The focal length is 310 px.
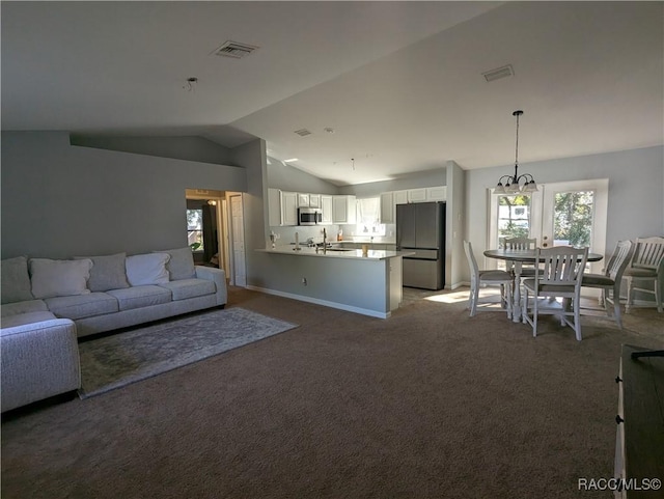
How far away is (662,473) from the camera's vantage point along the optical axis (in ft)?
2.26

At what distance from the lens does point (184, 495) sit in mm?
1563

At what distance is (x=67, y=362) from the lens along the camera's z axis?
7.91ft

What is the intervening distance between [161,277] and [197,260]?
4.84 metres

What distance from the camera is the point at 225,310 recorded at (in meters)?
4.91

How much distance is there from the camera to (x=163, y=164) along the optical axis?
5270 millimetres

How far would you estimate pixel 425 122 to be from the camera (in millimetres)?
4543

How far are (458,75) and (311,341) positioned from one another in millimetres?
3295

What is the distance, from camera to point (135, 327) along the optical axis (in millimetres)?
4109

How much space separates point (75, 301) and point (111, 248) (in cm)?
135

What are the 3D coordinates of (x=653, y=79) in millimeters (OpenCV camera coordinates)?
(3216, -1704, 3148)

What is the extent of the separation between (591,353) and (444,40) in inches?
131

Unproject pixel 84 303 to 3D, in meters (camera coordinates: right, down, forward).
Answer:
(-2.84, 0.62, 3.61)

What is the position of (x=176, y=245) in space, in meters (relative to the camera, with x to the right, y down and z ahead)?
(-2.73, -0.07, 5.52)

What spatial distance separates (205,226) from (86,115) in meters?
5.71

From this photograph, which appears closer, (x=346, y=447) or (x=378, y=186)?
(x=346, y=447)

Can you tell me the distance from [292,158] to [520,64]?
15.4 ft

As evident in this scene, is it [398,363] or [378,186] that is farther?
[378,186]

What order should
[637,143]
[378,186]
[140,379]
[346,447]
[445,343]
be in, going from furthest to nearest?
[378,186] > [637,143] > [445,343] > [140,379] > [346,447]

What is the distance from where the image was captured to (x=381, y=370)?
2.85 m

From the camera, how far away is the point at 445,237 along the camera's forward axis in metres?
6.28

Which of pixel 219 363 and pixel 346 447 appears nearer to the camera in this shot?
pixel 346 447

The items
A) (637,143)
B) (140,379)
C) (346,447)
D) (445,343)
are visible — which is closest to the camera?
(346,447)
